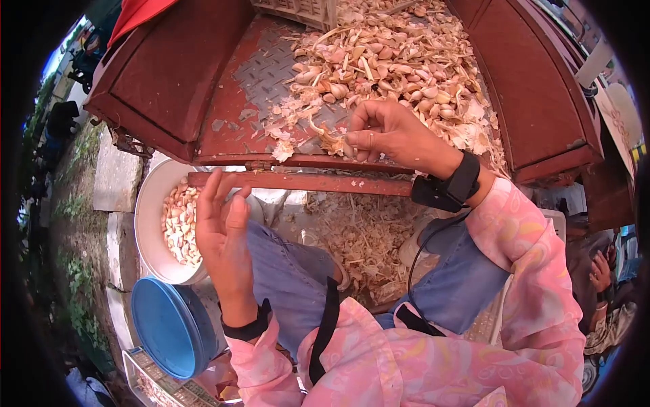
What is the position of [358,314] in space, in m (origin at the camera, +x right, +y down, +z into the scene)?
(0.050, 0.213, 0.380)

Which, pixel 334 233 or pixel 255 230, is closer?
pixel 255 230

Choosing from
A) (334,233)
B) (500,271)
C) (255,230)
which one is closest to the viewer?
(500,271)

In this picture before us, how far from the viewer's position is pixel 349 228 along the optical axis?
0.66 metres

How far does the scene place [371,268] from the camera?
65.2cm

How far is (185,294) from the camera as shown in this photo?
16.19 inches

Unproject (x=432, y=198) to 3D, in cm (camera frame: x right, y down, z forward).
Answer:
(12.0, -1.1, 23.5)

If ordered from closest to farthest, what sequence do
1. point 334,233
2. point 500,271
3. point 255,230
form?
1. point 500,271
2. point 255,230
3. point 334,233

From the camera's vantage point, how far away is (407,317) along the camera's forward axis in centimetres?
31.8

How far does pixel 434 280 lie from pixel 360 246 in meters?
0.33

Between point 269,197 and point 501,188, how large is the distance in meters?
0.73

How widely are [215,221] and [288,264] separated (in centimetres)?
20.3

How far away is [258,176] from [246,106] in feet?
0.48

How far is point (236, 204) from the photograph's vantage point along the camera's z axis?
18.9 centimetres

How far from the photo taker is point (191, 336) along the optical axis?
1.134 ft

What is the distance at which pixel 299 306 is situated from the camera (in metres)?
0.34

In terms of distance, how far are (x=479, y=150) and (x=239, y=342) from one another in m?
0.46

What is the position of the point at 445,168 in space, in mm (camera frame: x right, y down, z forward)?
(116, -40, 191)

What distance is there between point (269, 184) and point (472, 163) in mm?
271

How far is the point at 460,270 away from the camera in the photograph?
0.926 ft

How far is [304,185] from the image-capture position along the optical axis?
12.16 inches
